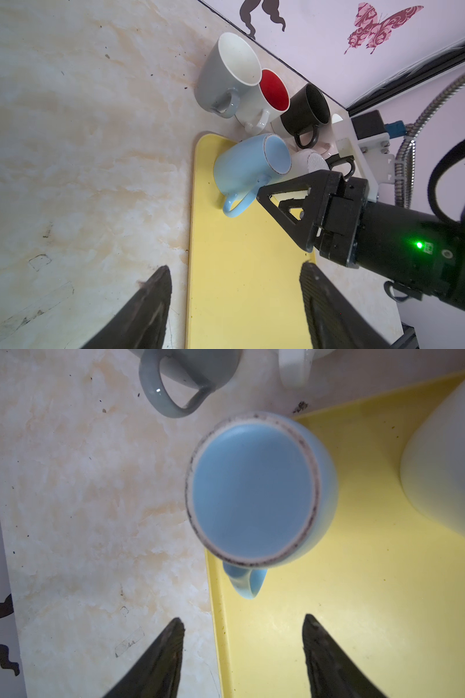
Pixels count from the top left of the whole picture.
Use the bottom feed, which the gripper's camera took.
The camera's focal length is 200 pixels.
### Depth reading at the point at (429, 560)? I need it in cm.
About 13.6cm.

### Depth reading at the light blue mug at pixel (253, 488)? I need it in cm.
About 7.8cm.

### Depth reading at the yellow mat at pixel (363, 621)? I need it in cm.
About 15.8cm.

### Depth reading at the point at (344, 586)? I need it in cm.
About 16.0cm.

